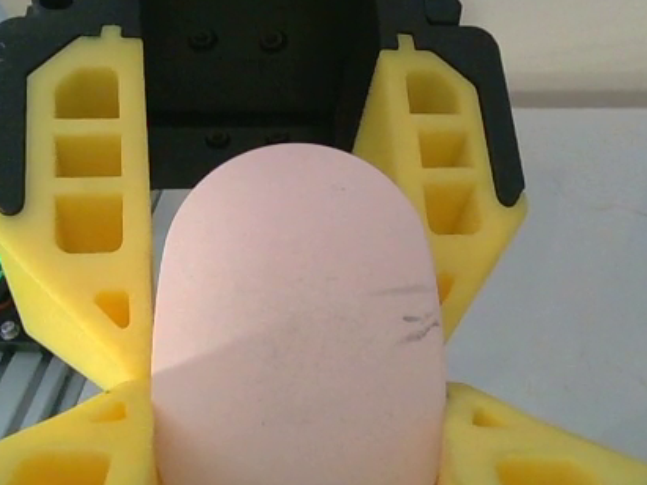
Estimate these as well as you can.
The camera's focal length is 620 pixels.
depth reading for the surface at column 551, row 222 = 54 cm
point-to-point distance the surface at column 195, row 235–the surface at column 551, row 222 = 51 cm
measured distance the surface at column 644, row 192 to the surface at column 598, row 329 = 19 cm
